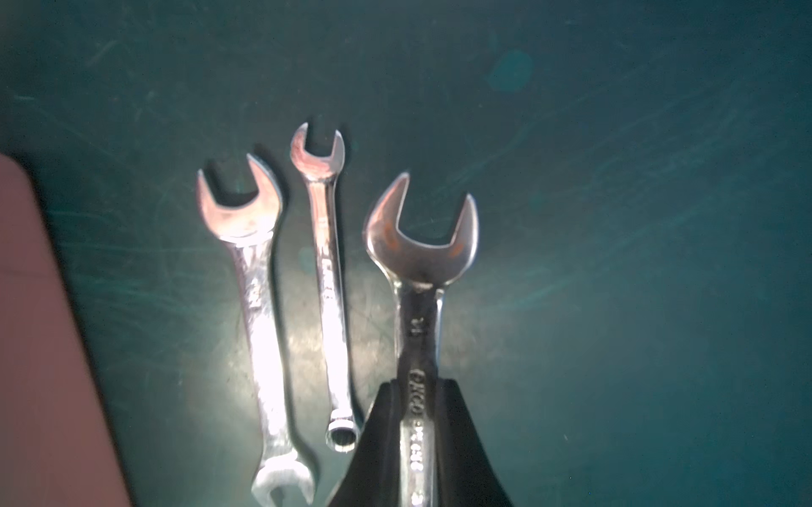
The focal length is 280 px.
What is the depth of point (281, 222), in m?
0.127
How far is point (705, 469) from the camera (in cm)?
17.1
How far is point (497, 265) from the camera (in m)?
0.138
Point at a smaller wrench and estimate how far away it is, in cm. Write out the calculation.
Pixel: (319, 170)
Edge pixels: (317, 156), (333, 449)
Apparent span = sqrt((333 - 317)^2 + (449 - 156)^2) = 293 px
Actual span: about 13.9 cm
Depth = focal length * actual span / apparent span = 280 * 13.9 / 293 = 13.3 cm
